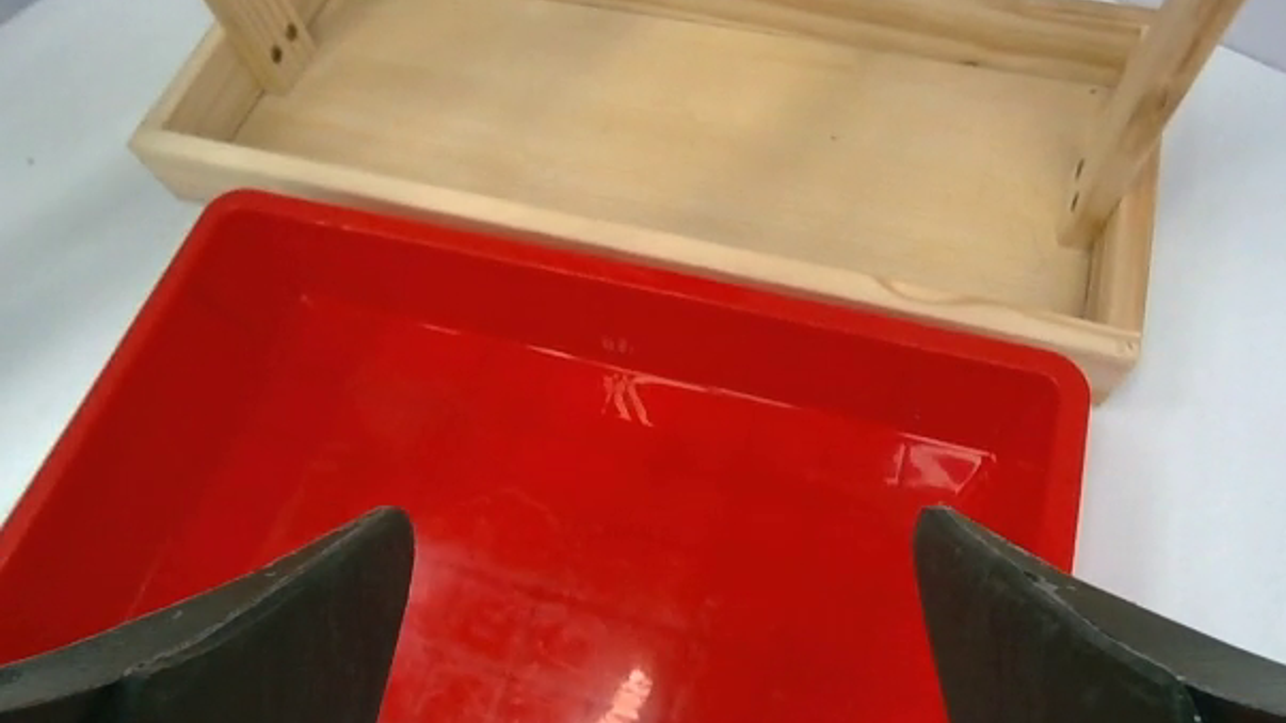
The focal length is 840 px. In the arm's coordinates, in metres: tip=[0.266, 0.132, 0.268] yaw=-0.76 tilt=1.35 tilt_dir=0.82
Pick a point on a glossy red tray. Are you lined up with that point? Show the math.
Glossy red tray: pixel (662, 702)
Spot straight below the gripper: (696, 716)
Error right in the picture ≈ -0.015 m
Error up in the picture ≈ 0.006 m
Picture right, in the arm's axes = (cos(yaw), sin(yaw)) = (cos(-0.76), sin(-0.76)) = (0.725, -0.689)
Picture up, in the arm's axes = (-sin(yaw), cos(yaw)) = (0.689, 0.725)
Move = error right × picture right + error up × picture up = -0.015 × (0.725, -0.689) + 0.006 × (0.689, 0.725) = (-0.007, 0.015) m
Target = tip + move = (0.266, 0.132) + (-0.007, 0.015) = (0.259, 0.147) m
Length of the move = √((-0.007)² + 0.015²) = 0.017 m
Lined up (within 0.02 m)? 0.017 < 0.02, so yes
